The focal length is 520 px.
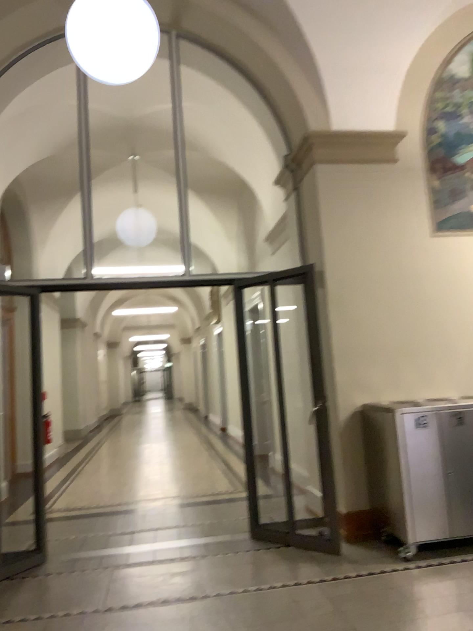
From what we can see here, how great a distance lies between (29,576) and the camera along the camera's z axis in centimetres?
368

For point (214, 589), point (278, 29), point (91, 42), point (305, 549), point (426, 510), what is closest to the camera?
point (91, 42)

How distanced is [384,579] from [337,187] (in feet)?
9.72

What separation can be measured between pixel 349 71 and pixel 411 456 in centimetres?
318

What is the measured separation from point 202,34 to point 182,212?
5.82 ft

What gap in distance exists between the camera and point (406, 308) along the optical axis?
439 cm

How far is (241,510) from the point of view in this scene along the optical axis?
4887mm

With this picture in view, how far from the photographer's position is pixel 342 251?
437 cm

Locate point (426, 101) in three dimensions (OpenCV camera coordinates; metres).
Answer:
(1.71, -1.86, 4.70)

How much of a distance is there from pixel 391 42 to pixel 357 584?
4233 millimetres

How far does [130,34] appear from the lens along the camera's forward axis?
2744 millimetres

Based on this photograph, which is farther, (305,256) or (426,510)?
(305,256)

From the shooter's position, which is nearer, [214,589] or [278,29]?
[214,589]

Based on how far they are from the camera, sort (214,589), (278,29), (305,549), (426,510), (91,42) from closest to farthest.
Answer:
(91,42) < (214,589) < (426,510) < (305,549) < (278,29)

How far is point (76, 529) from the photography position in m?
4.77

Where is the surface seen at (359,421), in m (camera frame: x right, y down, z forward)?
(0.99, 0.90, 4.18)

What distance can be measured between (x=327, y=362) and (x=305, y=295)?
565 millimetres

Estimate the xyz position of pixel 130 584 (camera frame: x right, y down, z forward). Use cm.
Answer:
(-69, 181, 344)

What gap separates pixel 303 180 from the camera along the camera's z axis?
14.7ft

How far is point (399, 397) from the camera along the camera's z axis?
4270 mm

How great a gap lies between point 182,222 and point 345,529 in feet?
8.74

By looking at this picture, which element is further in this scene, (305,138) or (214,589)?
(305,138)

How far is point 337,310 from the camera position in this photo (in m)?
4.30
